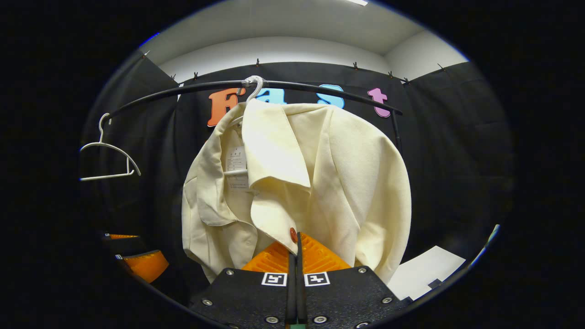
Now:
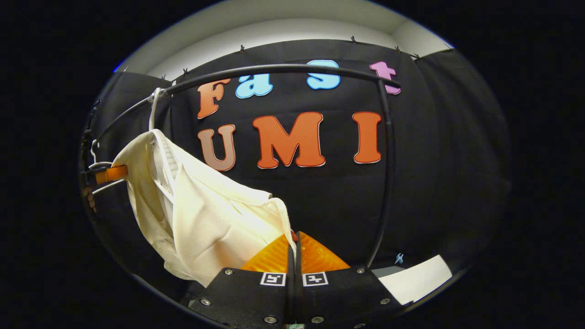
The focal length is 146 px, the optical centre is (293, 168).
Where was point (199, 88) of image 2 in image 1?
[211, 96]
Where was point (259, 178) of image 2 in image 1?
hidden
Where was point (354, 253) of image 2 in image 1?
hidden
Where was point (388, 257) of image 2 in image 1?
hidden
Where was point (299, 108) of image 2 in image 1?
hidden
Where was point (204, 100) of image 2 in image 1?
[216, 109]
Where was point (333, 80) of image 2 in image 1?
[339, 103]
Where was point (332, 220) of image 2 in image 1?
hidden
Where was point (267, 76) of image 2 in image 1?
[282, 92]
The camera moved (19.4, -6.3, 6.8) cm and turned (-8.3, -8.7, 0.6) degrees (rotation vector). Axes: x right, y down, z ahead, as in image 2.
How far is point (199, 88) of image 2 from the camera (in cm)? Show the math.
Same point in image 1: (211, 96)
Lens distortion: too large to triangulate
Estimated depth ≈ 73.8 cm
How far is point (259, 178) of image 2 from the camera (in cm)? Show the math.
Same point in image 1: hidden, so can't triangulate
Estimated depth ≈ 77.8 cm
